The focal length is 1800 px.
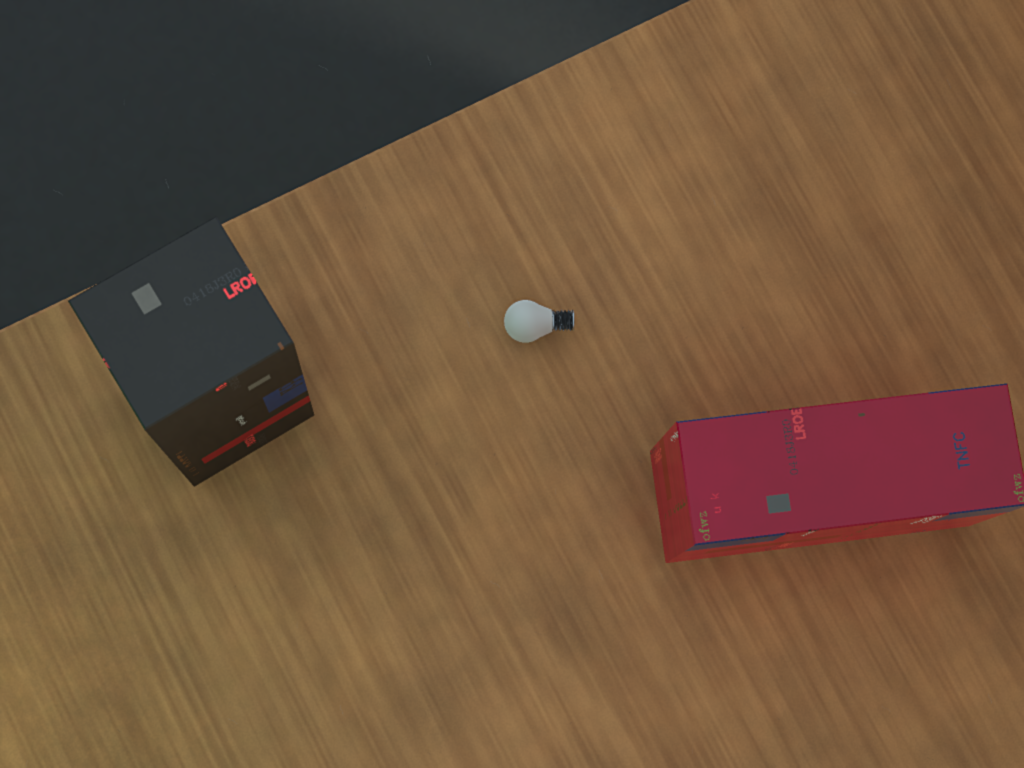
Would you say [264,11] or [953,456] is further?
[264,11]

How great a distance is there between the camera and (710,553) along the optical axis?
0.92 meters

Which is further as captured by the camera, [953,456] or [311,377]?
[311,377]

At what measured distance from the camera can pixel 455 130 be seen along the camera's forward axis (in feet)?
3.25

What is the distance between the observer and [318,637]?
936 mm

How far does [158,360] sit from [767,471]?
0.971 ft

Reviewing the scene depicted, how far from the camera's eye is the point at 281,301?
0.97m

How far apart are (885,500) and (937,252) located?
7.43 inches

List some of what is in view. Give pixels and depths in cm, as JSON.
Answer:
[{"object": "bulb", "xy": [535, 321], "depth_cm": 95.2}]

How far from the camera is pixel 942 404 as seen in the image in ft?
2.88

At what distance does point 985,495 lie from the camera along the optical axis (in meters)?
0.87

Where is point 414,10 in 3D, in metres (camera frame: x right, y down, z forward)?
(-0.099, -0.379, 1.825)

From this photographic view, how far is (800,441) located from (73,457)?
0.38 meters

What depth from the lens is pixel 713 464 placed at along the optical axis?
86.7 centimetres

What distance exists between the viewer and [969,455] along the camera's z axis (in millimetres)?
875

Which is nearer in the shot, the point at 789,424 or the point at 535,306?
the point at 789,424

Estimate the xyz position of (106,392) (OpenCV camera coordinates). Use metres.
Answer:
(-0.215, 0.004, 0.953)

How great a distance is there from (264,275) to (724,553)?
28.7 centimetres
